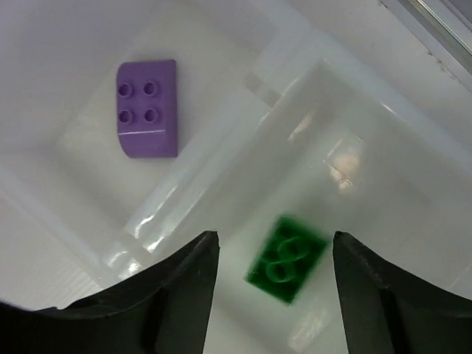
If this photo were cut into a left photo and a right photo, which one, left or right, would the purple brick @ (146, 89) mostly fit into?
left
Which vertical edge of the frame is not the closest one to the purple brick @ (146, 89), right or left?
right
If your eyes travel down the frame, which of the green brick @ (293, 249) or the purple brick @ (146, 89) is the final one they meet?
the green brick
